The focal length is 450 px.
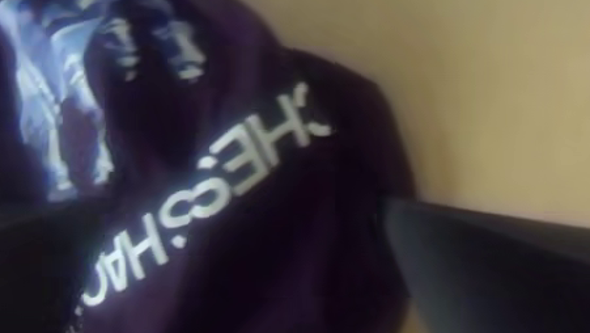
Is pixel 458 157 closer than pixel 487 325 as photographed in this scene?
No

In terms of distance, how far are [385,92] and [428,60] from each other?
0.03 metres

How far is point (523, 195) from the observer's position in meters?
0.20

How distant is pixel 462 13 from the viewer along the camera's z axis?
228 millimetres

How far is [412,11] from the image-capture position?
0.24 meters

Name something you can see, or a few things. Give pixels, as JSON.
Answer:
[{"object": "t-shirt", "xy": [266, 319]}]

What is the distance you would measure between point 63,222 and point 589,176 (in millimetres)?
224

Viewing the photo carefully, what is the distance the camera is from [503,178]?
0.21 meters

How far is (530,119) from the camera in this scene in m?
0.21

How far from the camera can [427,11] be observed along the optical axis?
235mm

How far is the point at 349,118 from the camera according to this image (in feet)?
0.70

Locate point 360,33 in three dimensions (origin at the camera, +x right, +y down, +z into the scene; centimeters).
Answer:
(3.8, -7.4, 24.5)

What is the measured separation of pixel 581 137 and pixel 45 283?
232 millimetres

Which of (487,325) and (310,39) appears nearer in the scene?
(487,325)

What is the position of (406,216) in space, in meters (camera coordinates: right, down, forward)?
(0.025, 0.012, 0.099)

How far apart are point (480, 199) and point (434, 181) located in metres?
0.03

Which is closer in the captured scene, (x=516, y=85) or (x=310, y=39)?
(x=516, y=85)

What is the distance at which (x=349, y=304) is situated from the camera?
0.19 meters
